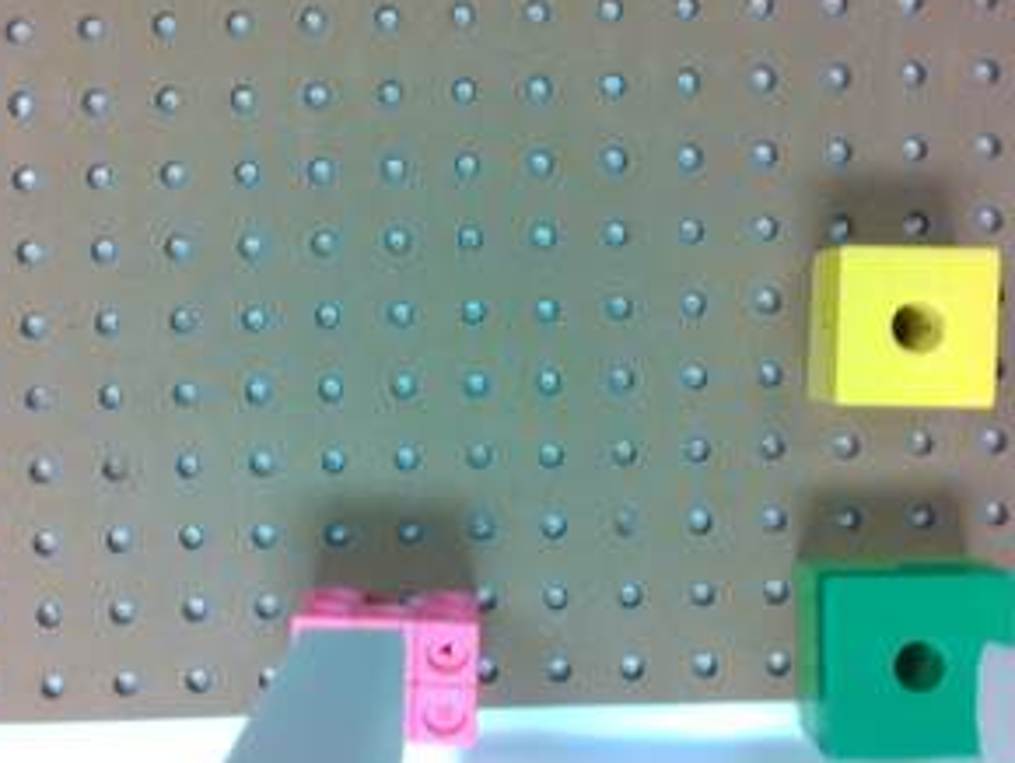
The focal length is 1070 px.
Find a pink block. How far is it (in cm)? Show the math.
Pixel: (446, 624)
Endpoints: (418, 638), (477, 638)
Apparent size = 477 - 418 = 59 px
Actual size ≈ 1.9 cm
Distance = focal length × actual size / apparent size = 1070 × 1.9 / 59 = 34.5 cm
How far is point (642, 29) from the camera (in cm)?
36.8
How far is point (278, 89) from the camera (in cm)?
36.9
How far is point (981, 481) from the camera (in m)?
0.373
